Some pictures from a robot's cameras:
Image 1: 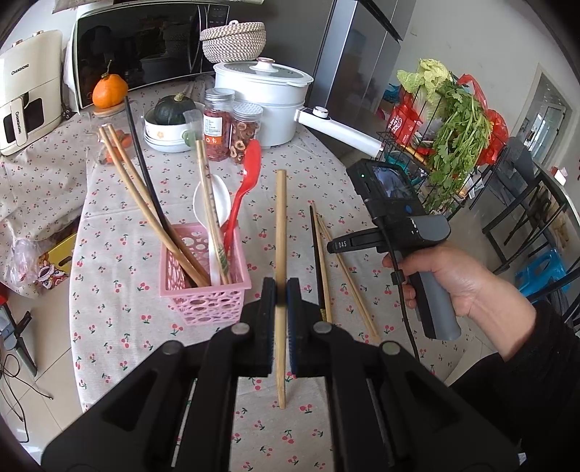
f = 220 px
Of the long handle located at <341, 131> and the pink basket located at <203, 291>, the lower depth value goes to the pink basket.
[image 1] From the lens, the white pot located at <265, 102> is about 40 cm away.
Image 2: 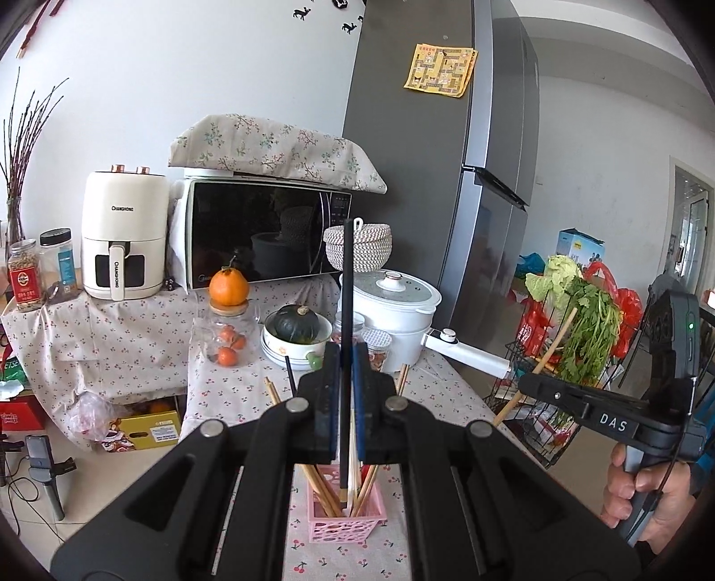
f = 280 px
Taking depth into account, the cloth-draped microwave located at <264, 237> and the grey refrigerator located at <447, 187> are 53 cm apart.
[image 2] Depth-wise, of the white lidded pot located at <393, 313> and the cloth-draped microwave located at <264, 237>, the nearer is the white lidded pot.
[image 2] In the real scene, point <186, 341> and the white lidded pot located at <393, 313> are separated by 51 cm, point to point.
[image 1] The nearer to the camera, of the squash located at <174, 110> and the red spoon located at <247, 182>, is the red spoon.
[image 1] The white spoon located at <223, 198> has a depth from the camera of 20 cm.
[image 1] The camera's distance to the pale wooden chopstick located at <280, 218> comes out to 14 cm.
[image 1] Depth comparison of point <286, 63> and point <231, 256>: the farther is point <286, 63>.
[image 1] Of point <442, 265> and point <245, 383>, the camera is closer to point <442, 265>.
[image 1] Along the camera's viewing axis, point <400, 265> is 20 cm out.
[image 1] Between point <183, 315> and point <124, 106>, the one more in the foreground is point <183, 315>.
